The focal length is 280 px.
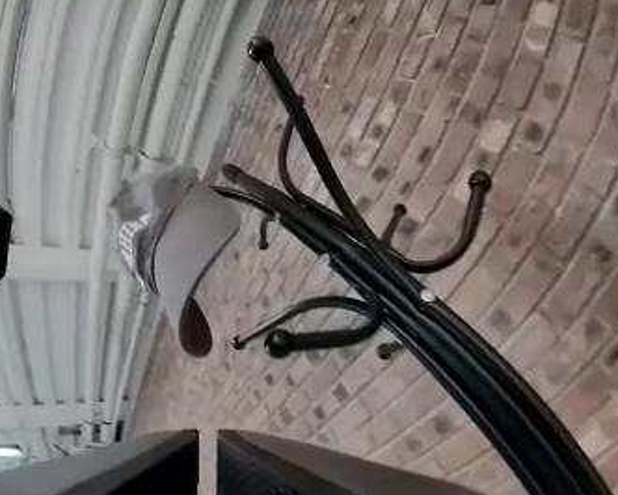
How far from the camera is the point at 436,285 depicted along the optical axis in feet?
1.765

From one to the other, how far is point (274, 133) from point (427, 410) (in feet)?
2.871

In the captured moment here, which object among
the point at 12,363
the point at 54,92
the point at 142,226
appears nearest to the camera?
the point at 142,226

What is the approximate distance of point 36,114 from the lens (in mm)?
932

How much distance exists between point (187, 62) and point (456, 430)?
4.552 feet

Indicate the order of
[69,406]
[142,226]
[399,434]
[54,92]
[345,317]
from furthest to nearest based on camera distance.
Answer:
[69,406] → [54,92] → [345,317] → [399,434] → [142,226]

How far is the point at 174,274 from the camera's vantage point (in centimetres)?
19.3

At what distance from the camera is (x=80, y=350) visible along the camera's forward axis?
5.706ft

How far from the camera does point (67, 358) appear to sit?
5.535ft

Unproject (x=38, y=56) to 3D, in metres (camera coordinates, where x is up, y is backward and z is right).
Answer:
(0.994, -0.823, -1.147)

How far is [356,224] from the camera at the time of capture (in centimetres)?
27.1

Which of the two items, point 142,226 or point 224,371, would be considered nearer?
point 142,226

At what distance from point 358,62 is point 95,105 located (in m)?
1.261

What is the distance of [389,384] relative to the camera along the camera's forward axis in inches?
21.99

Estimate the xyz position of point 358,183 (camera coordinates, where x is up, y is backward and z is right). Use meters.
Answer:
(0.149, -0.692, 0.117)

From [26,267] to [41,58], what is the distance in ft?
3.739

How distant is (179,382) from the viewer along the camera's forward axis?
1.251 metres

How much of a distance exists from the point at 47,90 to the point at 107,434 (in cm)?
288.7

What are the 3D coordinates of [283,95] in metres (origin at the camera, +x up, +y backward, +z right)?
(0.128, -0.233, -0.015)

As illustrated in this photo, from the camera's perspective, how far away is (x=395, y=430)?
1.718 ft

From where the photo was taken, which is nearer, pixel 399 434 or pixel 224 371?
pixel 399 434

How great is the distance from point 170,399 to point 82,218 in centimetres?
122.2

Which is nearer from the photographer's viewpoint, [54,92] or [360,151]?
[360,151]
